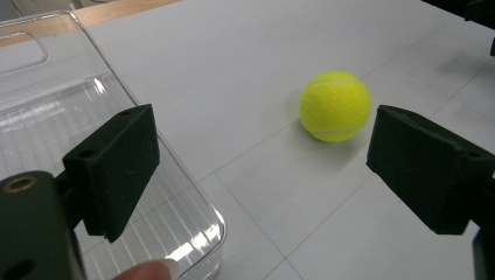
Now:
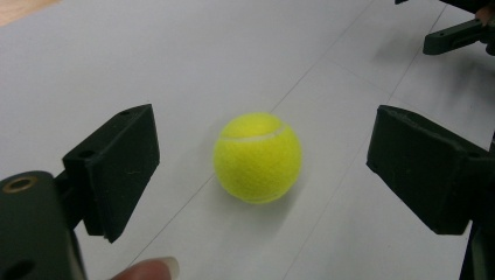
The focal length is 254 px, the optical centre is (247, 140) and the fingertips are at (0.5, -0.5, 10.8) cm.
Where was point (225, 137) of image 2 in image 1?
[315, 82]
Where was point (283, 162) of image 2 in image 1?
[359, 101]
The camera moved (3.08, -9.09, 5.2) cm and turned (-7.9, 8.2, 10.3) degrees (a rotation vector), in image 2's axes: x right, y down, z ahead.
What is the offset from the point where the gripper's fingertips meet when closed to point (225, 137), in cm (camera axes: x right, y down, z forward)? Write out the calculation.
Match in image 1: (315, 82)
Lens distortion: small
Corrected for the turn = (315, 82) rotated by (7.9, -8.2, -10.3) degrees = (265, 37)
Parallax in y = 37 - 137 = -100 px
Pixels from centre = 37 - 140 = -103 px
Depth = (focal length * move down - pixels from centre * move ahead) / parallax = (254 * (-9.09) - (-103) * 5.2) / (-100) = (-2308.86 - (-535.6)) / (-100) = -1773.26 / (-100) = 17.7 cm
Right of the camera = (x - centre x) * depth / focal length = (225 - 247) * 17.7 / 254 = -1.5 cm
Down from the camera = (y - centre y) * depth / focal length = (137 - 140) * 17.7 / 254 = -0.2 cm
From the fingertips = (right, down, depth) - fingertips = (-1.5, -0.2, 17.7) - (0.5, -0.5, 10.8) = (-2.0, 0.3, 6.9) cm
If I closed now, would that point be between the fingertips? no
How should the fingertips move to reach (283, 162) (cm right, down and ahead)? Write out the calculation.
Match in image 1: (359, 101)
Lens distortion: small
Corrected for the turn = (359, 101) rotated by (7.9, -8.2, -10.3) degrees = (310, 51)
Parallax in y = 51 - 162 = -111 px
Pixels from centre = 51 - 140 = -89 px
Depth = (focal length * move down - pixels from centre * move ahead) / parallax = (254 * (-9.09) - (-89) * 5.2) / (-111) = (-2308.86 - (-462.8)) / (-111) = -1846.06 / (-111) = 16.6 cm
Right of the camera = (x - centre x) * depth / focal length = (283 - 247) * 16.6 / 254 = 2.4 cm
Down from the camera = (y - centre y) * depth / focal length = (162 - 140) * 16.6 / 254 = 1.4 cm
From the fingertips = (right, down, depth) - fingertips = (2.4, 1.4, 16.6) - (0.5, -0.5, 10.8) = (1.9, 1.9, 5.8) cm
If I closed now, would that point be between the fingertips? no
